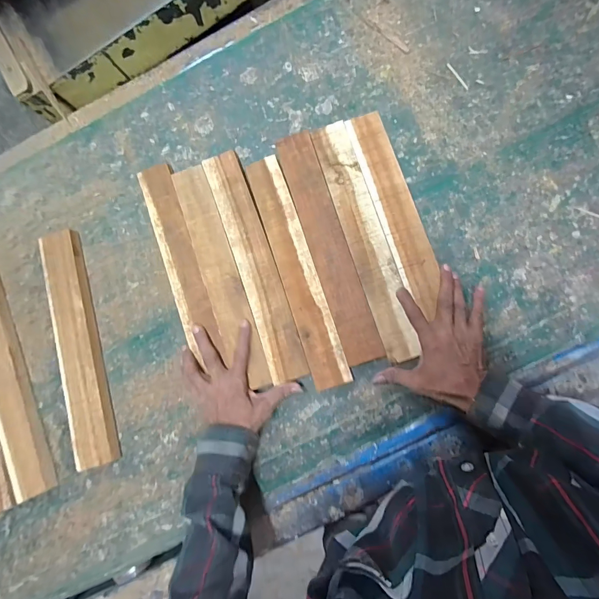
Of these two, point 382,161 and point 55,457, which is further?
point 55,457

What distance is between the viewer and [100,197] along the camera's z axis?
0.600 metres

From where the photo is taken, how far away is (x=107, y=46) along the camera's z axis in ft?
2.078

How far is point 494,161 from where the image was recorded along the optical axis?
0.485 metres

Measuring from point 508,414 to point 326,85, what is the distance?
1.774ft

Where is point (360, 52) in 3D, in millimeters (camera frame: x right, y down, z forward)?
(100, -402, 536)

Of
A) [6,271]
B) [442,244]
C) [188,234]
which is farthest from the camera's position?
[6,271]

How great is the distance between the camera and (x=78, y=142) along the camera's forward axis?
0.613m

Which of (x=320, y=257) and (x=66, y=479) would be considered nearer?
(x=320, y=257)

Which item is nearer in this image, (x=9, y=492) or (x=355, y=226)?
(x=355, y=226)

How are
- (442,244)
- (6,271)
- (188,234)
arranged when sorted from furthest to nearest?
(6,271) > (188,234) > (442,244)

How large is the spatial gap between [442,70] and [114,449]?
0.765m

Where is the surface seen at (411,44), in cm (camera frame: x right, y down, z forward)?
(18.1, -41.0, 52.1)

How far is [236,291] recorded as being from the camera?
0.526 metres

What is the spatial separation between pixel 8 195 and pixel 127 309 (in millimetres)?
298

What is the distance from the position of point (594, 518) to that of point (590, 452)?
0.135 meters

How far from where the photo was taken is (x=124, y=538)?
542mm

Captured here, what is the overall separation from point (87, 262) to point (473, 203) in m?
0.614

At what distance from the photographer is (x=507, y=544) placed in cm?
23.4

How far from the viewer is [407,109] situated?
0.518 meters

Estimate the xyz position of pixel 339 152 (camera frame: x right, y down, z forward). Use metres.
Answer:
(0.063, -0.223, 0.507)

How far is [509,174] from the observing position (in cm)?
48.1

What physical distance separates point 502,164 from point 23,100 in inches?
32.29
